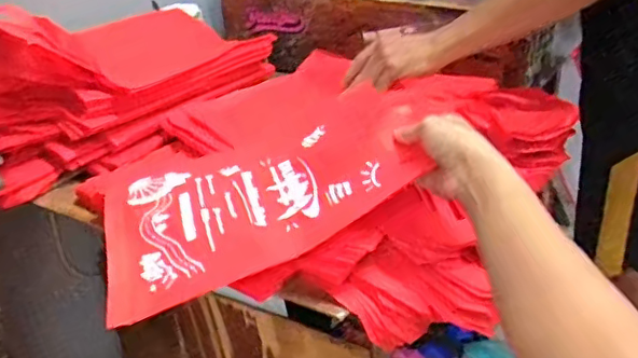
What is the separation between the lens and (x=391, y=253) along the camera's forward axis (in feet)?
2.019

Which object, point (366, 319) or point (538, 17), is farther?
point (538, 17)

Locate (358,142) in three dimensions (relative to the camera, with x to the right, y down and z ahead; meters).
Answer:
(0.044, -0.041, 0.696)

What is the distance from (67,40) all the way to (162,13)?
516mm

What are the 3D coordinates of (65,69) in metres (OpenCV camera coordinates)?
(-0.351, -0.151, 0.858)

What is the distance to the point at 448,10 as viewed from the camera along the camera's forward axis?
1.002 metres

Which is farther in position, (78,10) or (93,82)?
(78,10)

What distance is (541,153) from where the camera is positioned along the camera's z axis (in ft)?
2.607

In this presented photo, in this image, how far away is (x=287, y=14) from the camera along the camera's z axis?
1.210 metres

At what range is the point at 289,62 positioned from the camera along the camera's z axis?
1.256m

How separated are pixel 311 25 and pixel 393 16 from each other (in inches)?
7.17

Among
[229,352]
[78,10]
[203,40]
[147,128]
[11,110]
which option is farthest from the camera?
[78,10]

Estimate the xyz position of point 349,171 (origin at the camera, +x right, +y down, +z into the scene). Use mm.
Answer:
(33, -7, 659)

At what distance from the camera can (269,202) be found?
0.693 metres

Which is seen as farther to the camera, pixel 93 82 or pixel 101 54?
pixel 101 54

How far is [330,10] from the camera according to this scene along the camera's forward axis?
1.162 metres

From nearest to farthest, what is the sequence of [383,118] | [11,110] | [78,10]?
[383,118] → [11,110] → [78,10]

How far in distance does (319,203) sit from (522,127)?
0.317 metres

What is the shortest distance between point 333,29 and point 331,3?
1.92 inches

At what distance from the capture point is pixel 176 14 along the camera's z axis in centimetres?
133.0

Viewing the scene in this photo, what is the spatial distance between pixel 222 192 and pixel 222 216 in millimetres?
58

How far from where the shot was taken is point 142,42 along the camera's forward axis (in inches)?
50.87

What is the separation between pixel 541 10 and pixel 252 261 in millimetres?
575
